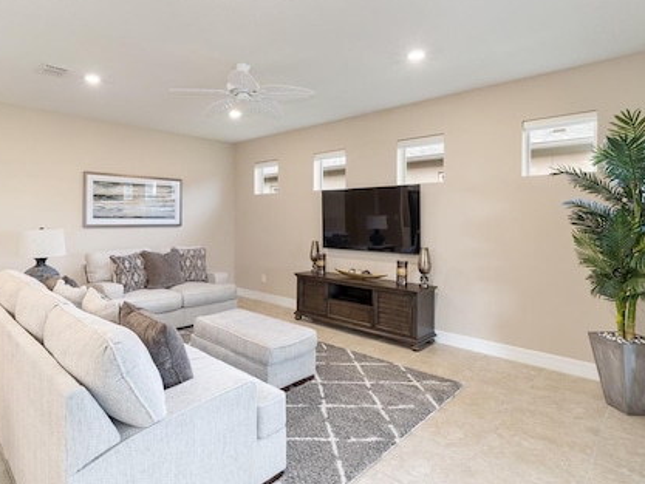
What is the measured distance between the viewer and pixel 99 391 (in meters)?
1.38

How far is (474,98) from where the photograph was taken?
417cm

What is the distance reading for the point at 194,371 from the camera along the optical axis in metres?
1.99

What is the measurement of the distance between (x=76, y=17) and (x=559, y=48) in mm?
3560

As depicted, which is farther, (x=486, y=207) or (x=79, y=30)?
(x=486, y=207)

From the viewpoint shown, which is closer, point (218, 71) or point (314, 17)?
point (314, 17)

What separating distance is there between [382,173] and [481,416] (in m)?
2.84

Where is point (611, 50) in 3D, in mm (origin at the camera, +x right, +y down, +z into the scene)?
(2232, -1521, 3330)

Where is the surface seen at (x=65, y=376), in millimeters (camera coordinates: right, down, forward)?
(-960, 499, 1383)

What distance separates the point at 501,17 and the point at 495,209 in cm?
189

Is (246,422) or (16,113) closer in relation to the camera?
(246,422)

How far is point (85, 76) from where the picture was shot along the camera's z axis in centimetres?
335

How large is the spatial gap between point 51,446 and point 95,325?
1.42 ft

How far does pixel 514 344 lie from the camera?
4.09 m

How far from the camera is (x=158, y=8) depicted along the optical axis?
231cm

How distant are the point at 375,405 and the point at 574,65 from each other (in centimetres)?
330

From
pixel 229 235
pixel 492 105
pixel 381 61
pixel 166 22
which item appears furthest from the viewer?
pixel 229 235

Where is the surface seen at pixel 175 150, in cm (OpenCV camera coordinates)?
(-229, -142, 576)

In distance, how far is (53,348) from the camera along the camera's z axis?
1580 millimetres

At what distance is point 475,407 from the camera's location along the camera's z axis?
10.1ft

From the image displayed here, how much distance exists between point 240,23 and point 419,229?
116 inches

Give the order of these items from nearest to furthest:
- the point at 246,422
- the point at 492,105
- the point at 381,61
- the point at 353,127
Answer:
the point at 246,422 < the point at 381,61 < the point at 492,105 < the point at 353,127

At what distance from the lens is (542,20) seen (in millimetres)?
2788
